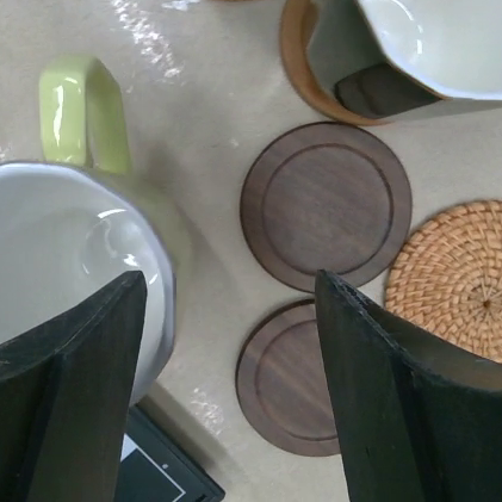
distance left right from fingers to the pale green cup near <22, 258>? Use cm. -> left: 7.9
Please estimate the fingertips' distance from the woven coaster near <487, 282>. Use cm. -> 17.2
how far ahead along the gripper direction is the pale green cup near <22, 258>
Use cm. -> 2.1
